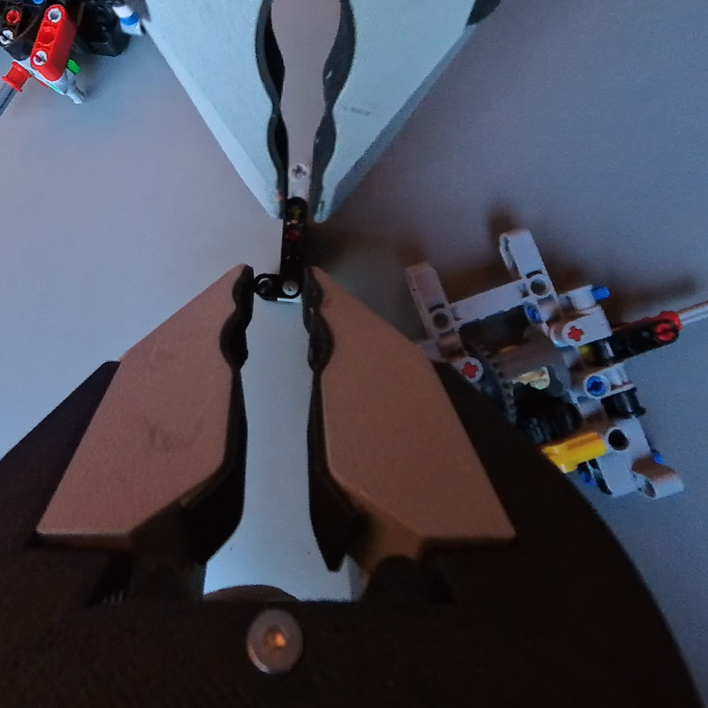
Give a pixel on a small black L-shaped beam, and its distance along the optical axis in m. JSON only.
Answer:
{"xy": [292, 242], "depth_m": 0.142}

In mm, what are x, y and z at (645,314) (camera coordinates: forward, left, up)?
(176, -96, 15)

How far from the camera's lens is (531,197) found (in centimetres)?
17.3

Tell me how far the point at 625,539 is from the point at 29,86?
10.73 inches

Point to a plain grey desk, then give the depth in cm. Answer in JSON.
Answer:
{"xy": [98, 242], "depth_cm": 16.1}

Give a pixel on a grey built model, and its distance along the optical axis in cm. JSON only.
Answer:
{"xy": [559, 367], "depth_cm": 15.0}

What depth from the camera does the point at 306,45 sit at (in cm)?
16.6

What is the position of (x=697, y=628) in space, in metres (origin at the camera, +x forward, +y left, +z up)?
(0.178, -0.106, -0.086)

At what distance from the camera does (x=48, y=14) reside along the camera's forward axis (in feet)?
0.44

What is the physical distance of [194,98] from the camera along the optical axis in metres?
0.10

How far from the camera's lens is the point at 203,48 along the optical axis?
0.269ft

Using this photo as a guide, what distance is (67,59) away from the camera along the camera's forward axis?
0.463ft

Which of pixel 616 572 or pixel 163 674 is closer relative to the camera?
pixel 163 674

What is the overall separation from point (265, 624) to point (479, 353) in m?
0.11

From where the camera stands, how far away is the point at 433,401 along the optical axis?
0.09 meters

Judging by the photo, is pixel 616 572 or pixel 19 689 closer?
pixel 19 689

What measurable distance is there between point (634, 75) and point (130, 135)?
0.18m

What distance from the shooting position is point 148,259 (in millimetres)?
162

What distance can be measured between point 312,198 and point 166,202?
0.236 ft
